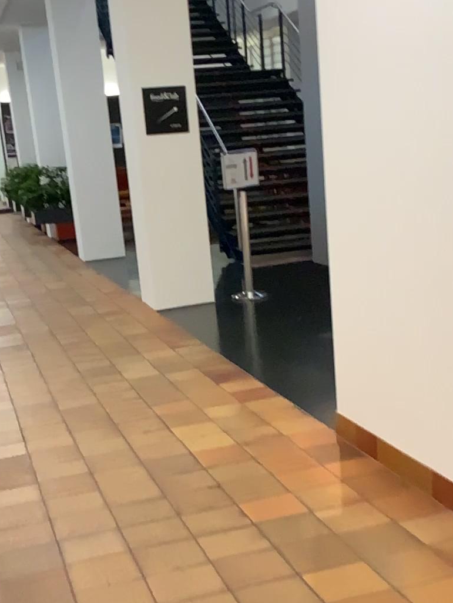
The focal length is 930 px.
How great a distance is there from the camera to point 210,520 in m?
3.79

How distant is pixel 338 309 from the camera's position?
14.6 ft

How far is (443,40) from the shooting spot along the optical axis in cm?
331

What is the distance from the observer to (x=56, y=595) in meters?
3.22

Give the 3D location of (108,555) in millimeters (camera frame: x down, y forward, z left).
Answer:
(975, 3525, 453)

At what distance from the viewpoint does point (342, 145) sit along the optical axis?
166 inches

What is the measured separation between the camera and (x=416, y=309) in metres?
3.75

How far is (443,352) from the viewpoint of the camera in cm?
357

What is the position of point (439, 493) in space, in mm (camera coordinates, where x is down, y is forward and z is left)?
(792, 3781, -878)

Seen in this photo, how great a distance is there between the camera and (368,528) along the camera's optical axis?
3.56m

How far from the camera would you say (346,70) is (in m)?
4.08
